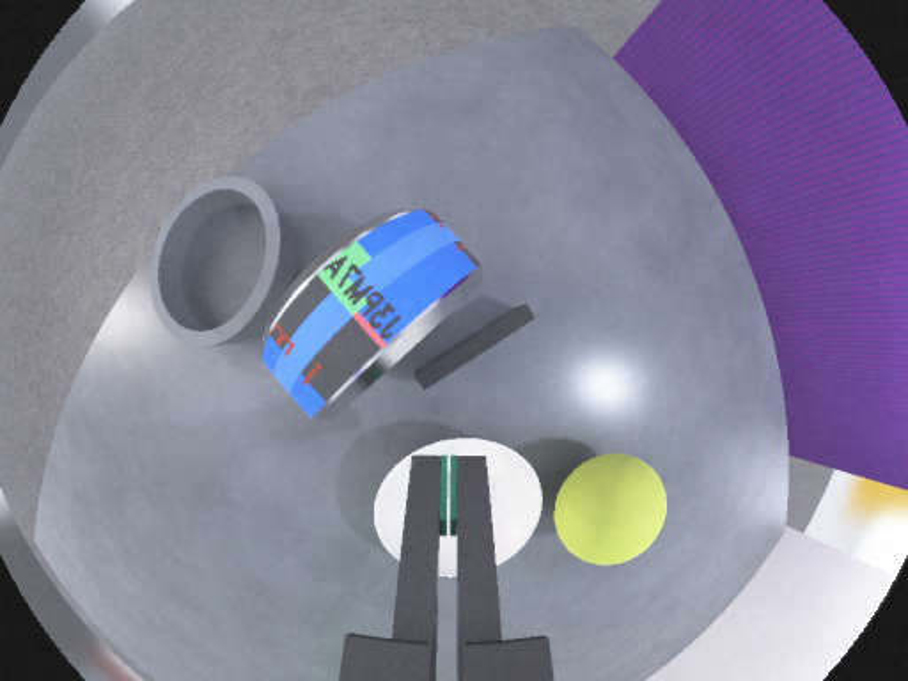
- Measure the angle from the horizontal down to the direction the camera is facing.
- about 82 degrees
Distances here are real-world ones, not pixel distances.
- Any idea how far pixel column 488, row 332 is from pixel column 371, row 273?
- about 81 mm
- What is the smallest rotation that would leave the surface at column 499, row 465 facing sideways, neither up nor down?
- about 53 degrees
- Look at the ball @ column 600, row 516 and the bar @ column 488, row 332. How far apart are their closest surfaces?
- about 83 mm
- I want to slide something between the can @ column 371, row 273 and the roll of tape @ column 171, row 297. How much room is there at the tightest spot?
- about 26 mm
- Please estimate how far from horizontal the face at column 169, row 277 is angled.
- about 90 degrees
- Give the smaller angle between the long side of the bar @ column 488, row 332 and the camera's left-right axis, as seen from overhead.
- about 32 degrees
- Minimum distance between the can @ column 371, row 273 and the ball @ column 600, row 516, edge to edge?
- about 109 mm
